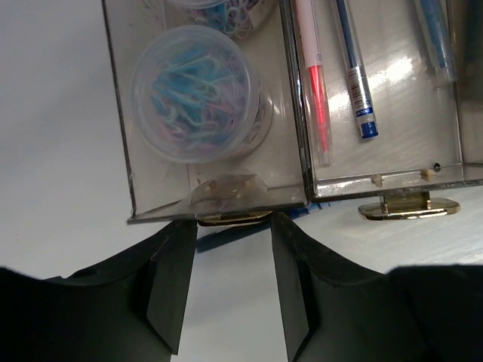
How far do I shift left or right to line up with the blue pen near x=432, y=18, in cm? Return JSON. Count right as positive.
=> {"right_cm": 10.0}
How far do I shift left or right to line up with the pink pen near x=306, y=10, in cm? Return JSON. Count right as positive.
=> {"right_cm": 3.9}
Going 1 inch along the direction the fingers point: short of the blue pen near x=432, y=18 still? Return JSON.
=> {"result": true}
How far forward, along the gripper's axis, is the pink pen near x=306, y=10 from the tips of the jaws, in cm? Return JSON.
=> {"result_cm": 8.8}
